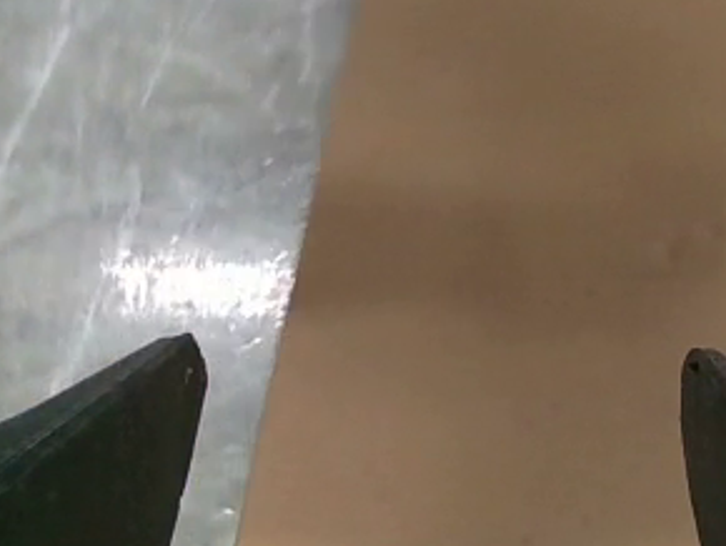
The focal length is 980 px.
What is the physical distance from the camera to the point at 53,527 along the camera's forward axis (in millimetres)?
103

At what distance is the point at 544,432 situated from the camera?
21.4 cm

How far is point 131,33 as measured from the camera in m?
0.253

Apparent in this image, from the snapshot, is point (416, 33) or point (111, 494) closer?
point (111, 494)

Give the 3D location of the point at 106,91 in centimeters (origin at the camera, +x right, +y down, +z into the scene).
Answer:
(-6.5, -4.6, 25.7)

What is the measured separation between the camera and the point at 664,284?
204 millimetres

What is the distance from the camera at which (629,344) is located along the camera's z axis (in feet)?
0.682

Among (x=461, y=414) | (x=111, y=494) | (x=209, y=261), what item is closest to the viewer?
(x=111, y=494)

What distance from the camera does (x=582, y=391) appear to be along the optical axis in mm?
211

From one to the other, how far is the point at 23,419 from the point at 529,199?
0.116 m

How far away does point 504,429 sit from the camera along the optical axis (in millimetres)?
214

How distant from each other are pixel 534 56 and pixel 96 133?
4.86 inches

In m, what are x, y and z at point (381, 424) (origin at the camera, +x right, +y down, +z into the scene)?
(0.005, 0.033, 0.215)

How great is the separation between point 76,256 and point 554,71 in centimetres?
14.3

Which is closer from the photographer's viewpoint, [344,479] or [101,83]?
[344,479]

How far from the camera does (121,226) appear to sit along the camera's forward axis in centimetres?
26.7

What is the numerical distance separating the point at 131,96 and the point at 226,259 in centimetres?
4.9

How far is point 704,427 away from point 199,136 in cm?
16.8

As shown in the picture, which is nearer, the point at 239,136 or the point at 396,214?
the point at 396,214

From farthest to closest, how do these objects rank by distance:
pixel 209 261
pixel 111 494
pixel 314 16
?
1. pixel 209 261
2. pixel 314 16
3. pixel 111 494

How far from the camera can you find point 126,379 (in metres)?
0.126

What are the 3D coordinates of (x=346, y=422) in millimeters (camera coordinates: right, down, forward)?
(-3, 32, 215)
